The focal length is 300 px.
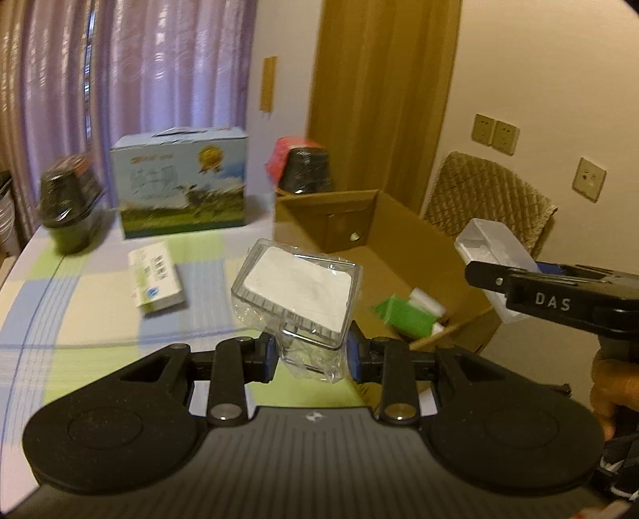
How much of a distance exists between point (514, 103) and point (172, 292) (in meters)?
0.956

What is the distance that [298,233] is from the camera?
405 millimetres

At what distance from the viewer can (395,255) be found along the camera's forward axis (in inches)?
21.91

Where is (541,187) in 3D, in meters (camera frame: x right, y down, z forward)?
(0.621, -0.186, 0.627)

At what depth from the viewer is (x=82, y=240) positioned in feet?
1.565

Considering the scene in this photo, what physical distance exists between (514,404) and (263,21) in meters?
1.432

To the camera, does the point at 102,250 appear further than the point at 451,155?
No

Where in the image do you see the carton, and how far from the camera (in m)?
(419,256), 0.493 m

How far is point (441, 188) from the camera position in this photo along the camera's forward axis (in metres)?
0.896

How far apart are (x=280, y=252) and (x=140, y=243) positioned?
1.669ft

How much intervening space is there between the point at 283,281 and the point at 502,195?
0.793 metres

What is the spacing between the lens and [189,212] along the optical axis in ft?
1.879

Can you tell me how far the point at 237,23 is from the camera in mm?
1068

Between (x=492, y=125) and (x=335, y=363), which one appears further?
(x=492, y=125)

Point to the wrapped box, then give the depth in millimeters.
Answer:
(298,293), 145 millimeters

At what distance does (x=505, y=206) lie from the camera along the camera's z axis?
69.7 centimetres

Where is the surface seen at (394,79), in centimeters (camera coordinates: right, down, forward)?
(23.6, -52.1, 75.3)

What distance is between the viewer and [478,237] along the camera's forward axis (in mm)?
209

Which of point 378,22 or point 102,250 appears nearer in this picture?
point 102,250
